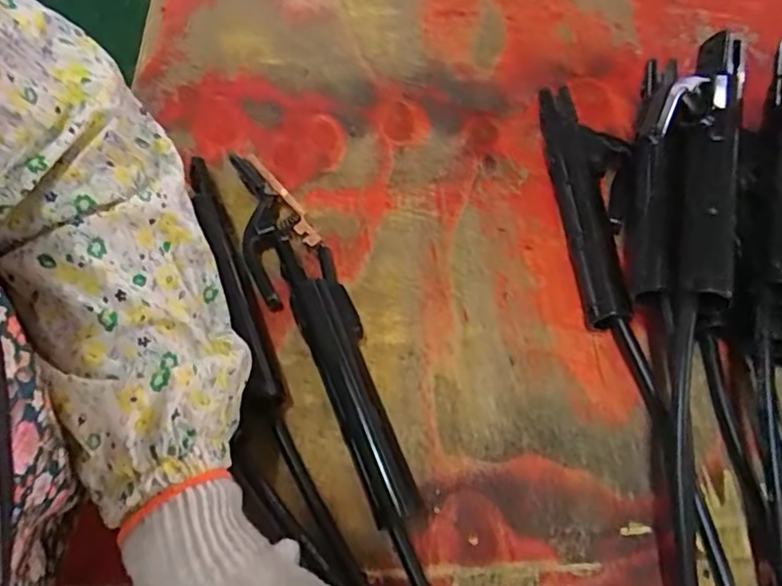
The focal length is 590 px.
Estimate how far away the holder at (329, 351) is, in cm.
38.1
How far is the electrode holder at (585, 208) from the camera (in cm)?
41.6
